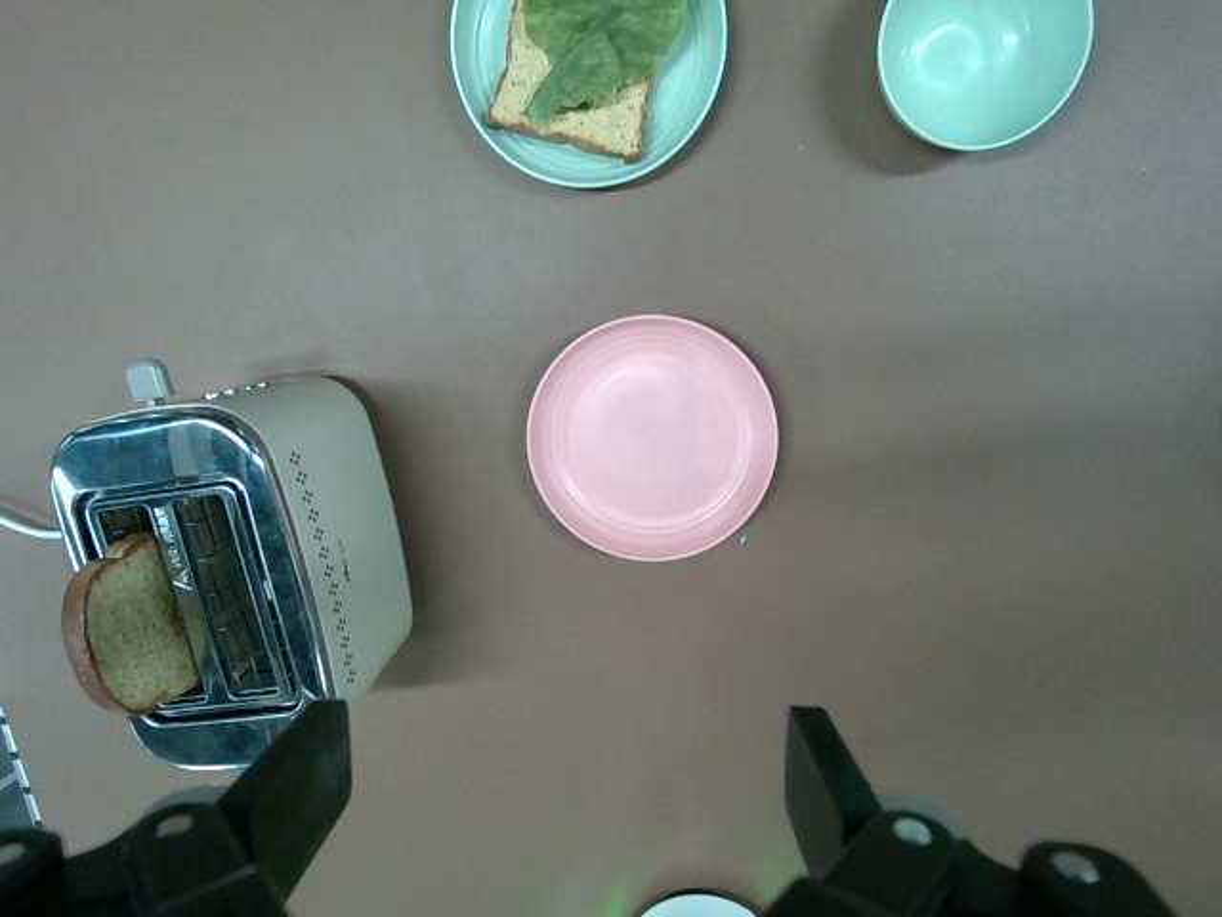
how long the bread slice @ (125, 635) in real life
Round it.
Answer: 10 centimeters
